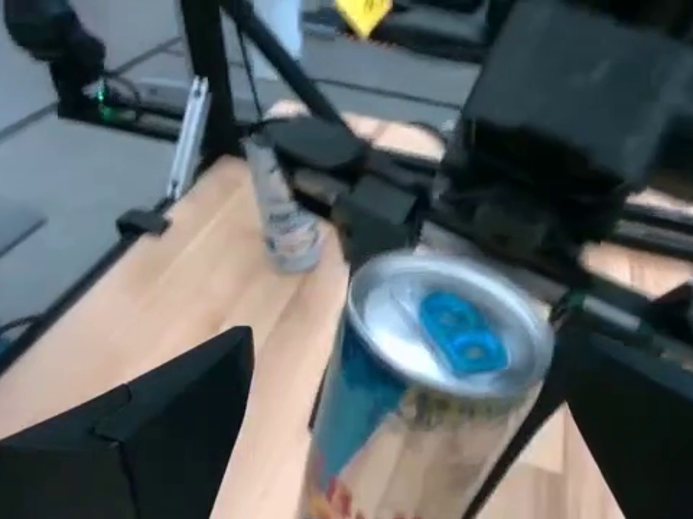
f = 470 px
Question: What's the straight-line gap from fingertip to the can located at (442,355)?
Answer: Distance is 0.011 meters.

